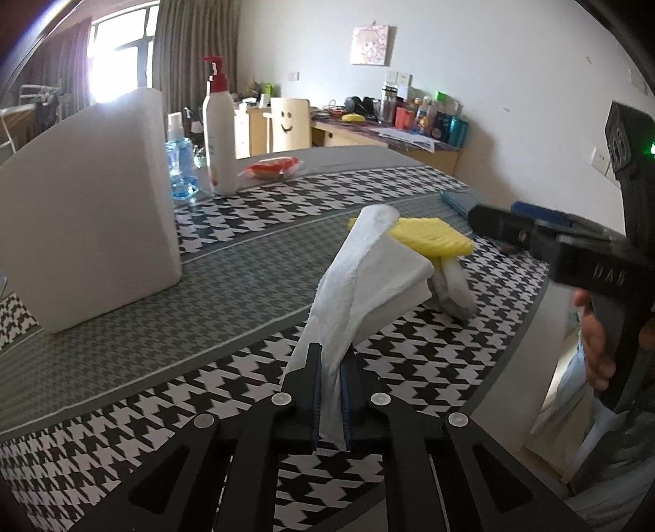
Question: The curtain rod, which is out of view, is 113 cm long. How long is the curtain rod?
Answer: 113 cm

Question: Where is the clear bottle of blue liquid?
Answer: It is on the table next to the white bottle with the red pump.

Question: Which one is deeper in the image, the white pump bottle seen at (219, 135) or the red packet seen at (272, 167)?
Answer: The red packet.

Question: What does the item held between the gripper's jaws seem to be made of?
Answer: Thin, soft paper

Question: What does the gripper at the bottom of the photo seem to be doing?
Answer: Handling a white tissue

